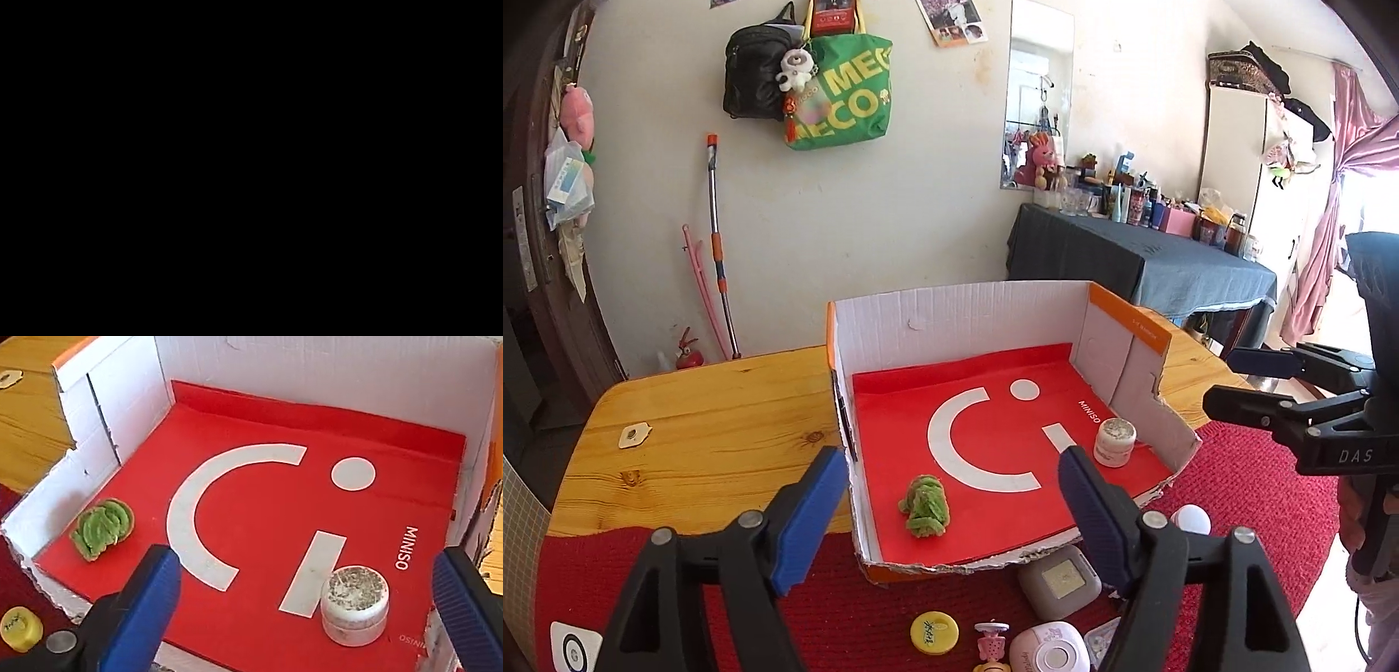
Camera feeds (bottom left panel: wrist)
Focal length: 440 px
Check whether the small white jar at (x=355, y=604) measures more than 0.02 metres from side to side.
yes
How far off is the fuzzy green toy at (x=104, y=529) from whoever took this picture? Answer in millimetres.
259 millimetres
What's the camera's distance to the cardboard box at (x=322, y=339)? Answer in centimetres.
31.0 centimetres
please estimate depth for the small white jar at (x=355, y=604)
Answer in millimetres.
205 millimetres
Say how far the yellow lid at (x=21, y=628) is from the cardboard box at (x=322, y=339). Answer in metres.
0.286 metres
